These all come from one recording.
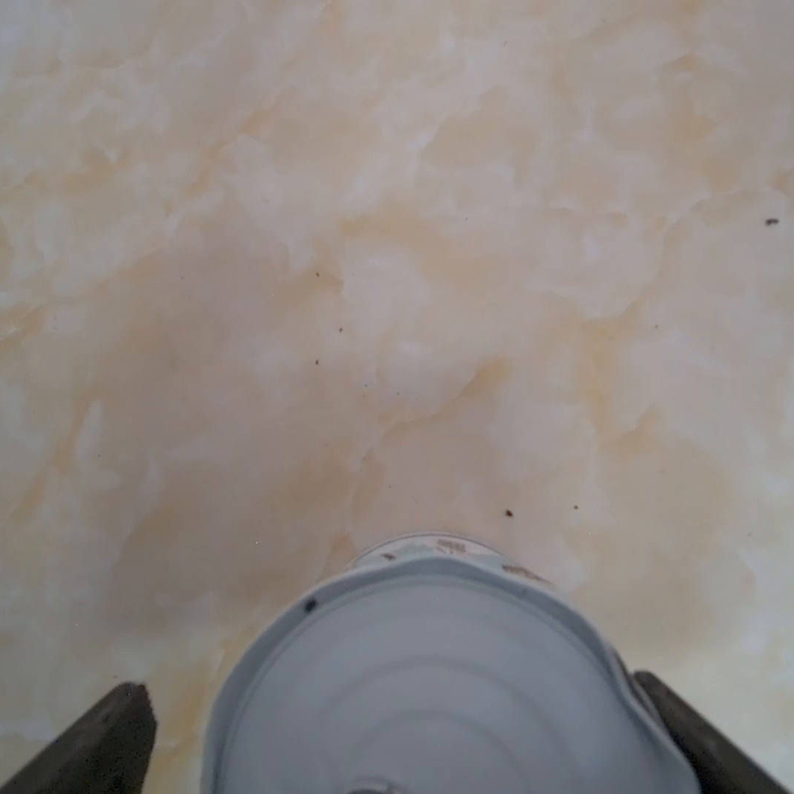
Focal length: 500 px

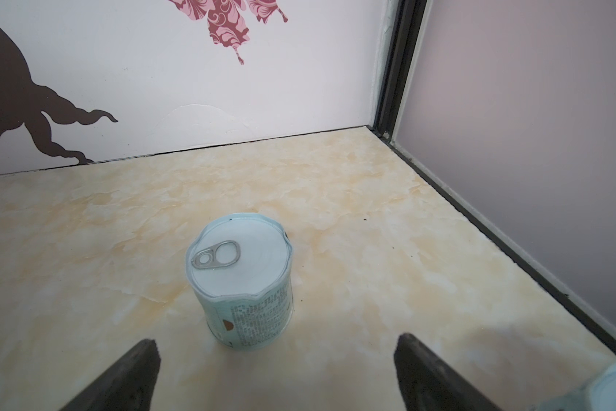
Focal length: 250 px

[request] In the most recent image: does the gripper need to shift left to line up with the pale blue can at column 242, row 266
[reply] yep
